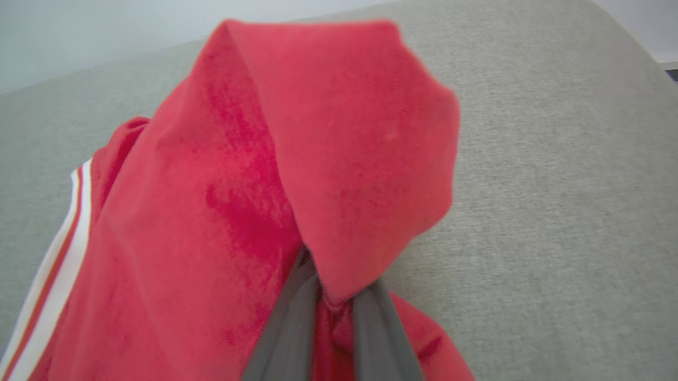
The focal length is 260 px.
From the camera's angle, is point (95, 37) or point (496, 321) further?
point (95, 37)

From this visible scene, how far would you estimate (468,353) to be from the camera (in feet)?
0.390

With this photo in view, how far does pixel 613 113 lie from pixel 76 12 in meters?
0.674

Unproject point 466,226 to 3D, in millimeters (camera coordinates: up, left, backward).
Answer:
(-8, -70, -142)

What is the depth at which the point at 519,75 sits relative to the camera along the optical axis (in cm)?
18.3

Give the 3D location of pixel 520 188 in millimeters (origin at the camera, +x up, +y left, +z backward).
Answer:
(13, -103, -147)

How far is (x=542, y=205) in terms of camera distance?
141mm

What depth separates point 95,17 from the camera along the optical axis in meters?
0.386

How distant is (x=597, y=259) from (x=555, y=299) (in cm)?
3.2

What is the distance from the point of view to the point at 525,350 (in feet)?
0.382

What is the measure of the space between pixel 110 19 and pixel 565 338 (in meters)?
0.644

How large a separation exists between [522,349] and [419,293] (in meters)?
0.051

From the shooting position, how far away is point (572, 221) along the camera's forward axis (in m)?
0.136

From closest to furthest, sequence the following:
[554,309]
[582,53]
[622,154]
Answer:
[554,309], [622,154], [582,53]

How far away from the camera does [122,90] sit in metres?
0.230

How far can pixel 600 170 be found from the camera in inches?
5.71

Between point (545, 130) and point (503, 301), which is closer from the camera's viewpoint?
point (503, 301)
